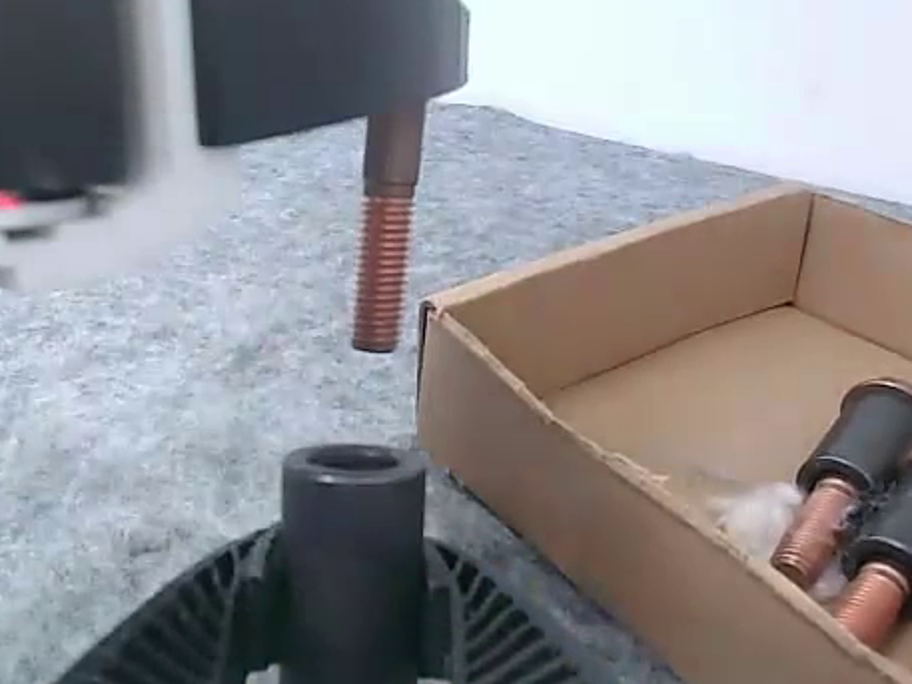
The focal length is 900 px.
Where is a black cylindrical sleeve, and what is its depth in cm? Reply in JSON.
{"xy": [350, 631], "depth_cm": 11.5}
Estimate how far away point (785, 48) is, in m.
0.43
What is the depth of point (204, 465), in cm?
23.3
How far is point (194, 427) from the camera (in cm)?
24.7
